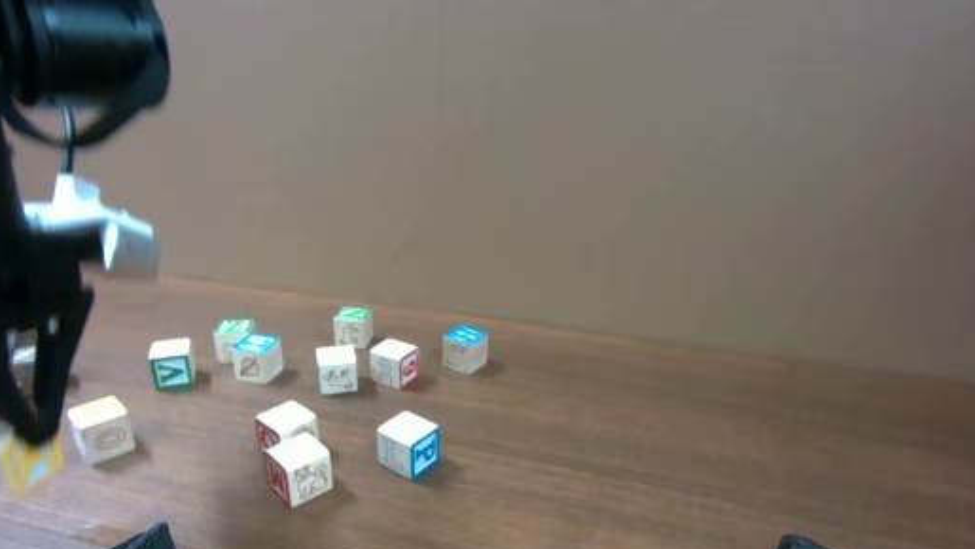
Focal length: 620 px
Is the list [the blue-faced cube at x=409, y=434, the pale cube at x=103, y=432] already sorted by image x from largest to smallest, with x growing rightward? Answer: yes
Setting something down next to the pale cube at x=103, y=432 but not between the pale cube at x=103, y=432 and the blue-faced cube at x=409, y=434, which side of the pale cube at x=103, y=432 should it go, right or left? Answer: left
